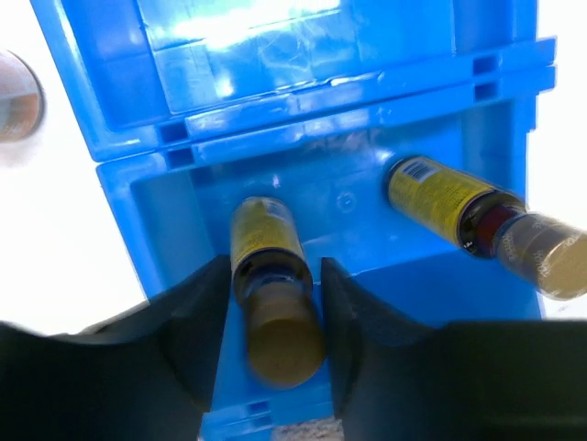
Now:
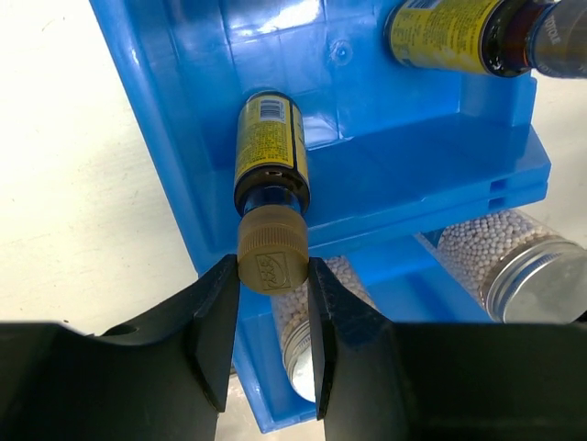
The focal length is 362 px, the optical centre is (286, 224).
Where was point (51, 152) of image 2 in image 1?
[91, 283]
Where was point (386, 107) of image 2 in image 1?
[391, 245]
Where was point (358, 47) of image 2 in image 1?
[361, 194]
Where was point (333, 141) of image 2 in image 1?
hidden
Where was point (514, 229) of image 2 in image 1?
hidden
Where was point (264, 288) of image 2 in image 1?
moved
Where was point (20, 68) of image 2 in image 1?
[75, 219]
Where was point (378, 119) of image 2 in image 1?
[383, 256]
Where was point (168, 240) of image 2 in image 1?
hidden
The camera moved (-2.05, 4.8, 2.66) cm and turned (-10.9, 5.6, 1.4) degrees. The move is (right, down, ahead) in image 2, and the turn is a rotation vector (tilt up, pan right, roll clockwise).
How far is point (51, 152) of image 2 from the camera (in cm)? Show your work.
Match in image 1: (91, 283)
Lens distortion: small
With the camera's turn undone = (91, 283) rotated by (10.9, -5.6, -1.4) degrees = (47, 220)
Disparity in y = 220 - 152 = 68 px
Pixels from centre = 220 - 224 = -4 px
Depth = (focal length * move down - pixels from centre * move ahead) / disparity = (362 * 4.8 - (-4) * 2.66) / 68 = (1737.6 - (-10.64)) / 68 = 1748.24 / 68 = 25.7 cm
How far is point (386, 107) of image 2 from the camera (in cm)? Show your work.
Match in image 1: (391, 245)
Lens distortion: small
With the camera's turn undone = (391, 245) rotated by (10.9, -5.6, -1.4) degrees = (354, 174)
Disparity in y = 174 - 107 = 67 px
Pixels from centre = 174 - 224 = -50 px
Depth = (focal length * move down - pixels from centre * move ahead) / disparity = (362 * 4.8 - (-50) * 2.66) / 67 = (1737.6 - (-133)) / 67 = 1870.6 / 67 = 27.9 cm
